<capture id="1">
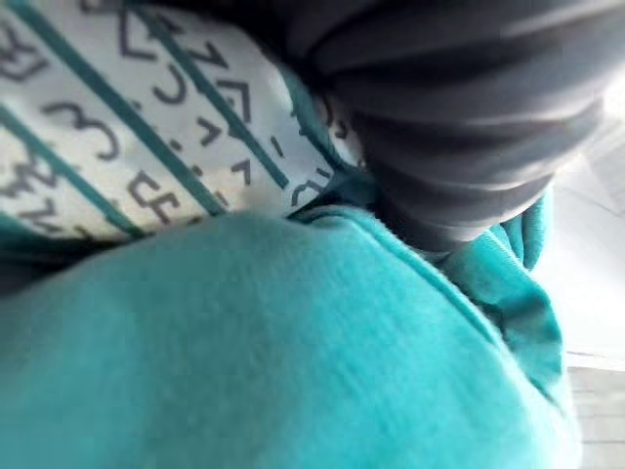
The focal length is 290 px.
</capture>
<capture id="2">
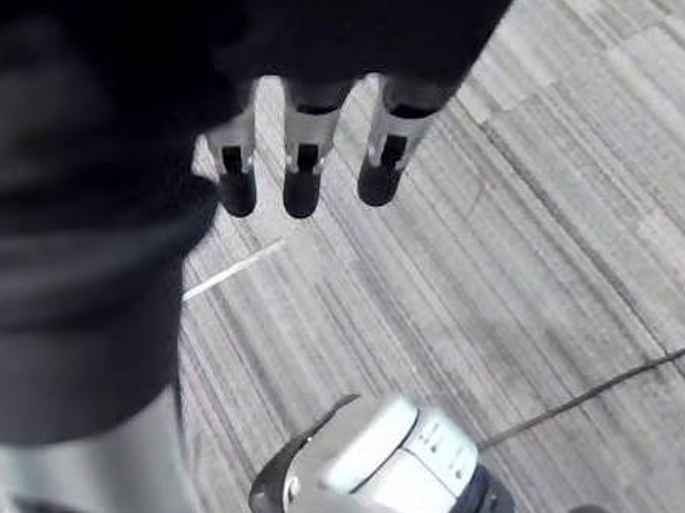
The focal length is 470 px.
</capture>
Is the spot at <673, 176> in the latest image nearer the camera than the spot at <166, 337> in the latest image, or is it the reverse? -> The spot at <166, 337> in the latest image.
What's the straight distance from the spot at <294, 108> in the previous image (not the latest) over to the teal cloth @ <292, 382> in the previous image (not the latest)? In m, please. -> Just about 0.052 m.
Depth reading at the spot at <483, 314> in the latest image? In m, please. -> Approximately 0.580 m.
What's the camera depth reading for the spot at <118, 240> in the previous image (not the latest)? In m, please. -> Roughly 0.055 m.
